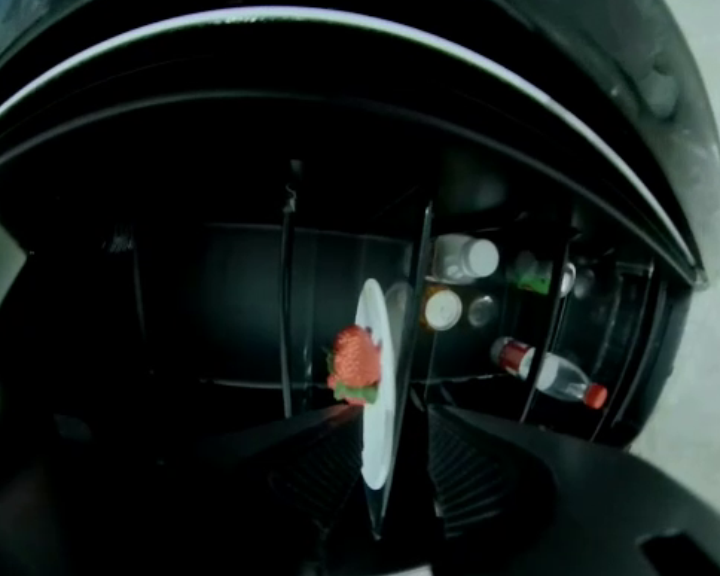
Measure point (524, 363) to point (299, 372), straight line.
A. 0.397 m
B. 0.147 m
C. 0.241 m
A.
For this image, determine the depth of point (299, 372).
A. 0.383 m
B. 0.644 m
A.
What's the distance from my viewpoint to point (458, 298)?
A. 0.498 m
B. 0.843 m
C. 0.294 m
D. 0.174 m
C.
